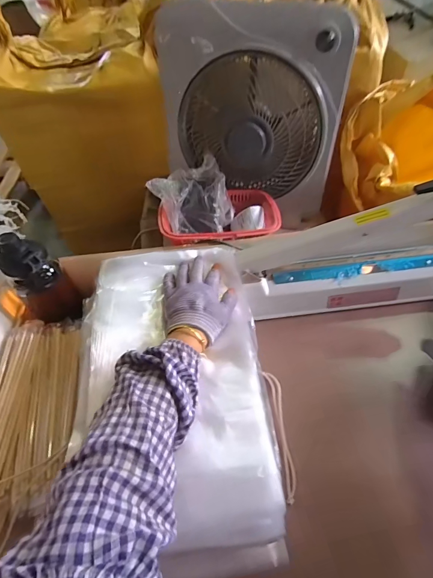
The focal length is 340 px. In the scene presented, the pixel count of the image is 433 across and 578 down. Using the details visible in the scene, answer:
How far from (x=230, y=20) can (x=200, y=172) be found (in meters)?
0.242

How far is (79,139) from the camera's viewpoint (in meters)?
0.864

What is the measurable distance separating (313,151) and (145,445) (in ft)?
1.913

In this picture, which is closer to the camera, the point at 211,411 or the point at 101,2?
the point at 211,411

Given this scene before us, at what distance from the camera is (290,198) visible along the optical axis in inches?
28.23

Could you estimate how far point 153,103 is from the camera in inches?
30.68

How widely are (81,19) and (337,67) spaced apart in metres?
0.790

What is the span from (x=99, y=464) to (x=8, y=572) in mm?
86

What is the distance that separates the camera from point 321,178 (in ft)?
2.254

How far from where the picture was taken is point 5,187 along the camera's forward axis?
5.307ft

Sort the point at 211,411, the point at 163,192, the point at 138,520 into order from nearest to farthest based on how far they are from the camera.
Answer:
the point at 138,520, the point at 211,411, the point at 163,192

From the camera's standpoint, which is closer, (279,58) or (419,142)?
(279,58)

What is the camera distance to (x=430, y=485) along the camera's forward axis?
1.412ft

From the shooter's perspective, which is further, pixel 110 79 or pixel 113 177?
pixel 113 177

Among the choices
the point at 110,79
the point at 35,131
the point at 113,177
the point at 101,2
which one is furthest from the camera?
the point at 101,2

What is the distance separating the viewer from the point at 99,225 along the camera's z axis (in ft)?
3.385

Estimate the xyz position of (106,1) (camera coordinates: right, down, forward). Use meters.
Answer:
(-0.612, -1.629, 1.981)

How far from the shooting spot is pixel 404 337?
606mm

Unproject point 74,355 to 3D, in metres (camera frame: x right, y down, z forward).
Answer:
(-0.225, 0.107, 0.562)

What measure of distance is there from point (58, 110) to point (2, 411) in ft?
2.134

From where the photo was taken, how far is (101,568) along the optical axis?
22.7 cm

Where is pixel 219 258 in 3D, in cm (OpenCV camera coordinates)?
(0.8, -5.0, 57.4)

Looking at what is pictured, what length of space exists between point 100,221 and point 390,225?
2.609ft
